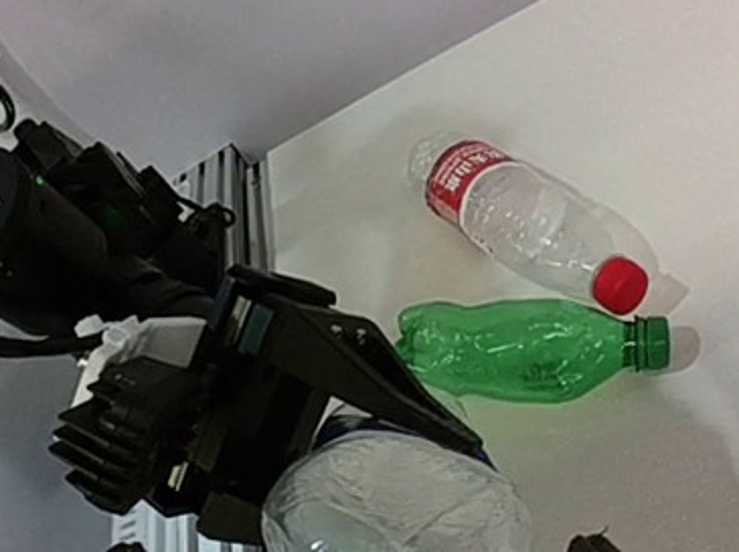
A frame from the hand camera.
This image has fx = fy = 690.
Euclidean distance the spot at pixel x=276, y=122 to the green bottle @ x=519, y=352 - 522 mm
camera depth of the green bottle @ x=519, y=352 - 376 mm
the spot at pixel x=276, y=122 minus the red-label bottle @ x=519, y=215 depth - 360 mm
lens-to-spot at pixel x=693, y=423 distance - 341 mm
line length the red-label bottle @ x=519, y=215 to the spot at pixel x=642, y=205 - 92 mm
range to the spot at pixel x=397, y=178 - 612 mm
the spot at pixel x=333, y=269-the spot at pixel x=659, y=308 closer to camera - the spot at pixel x=659, y=308
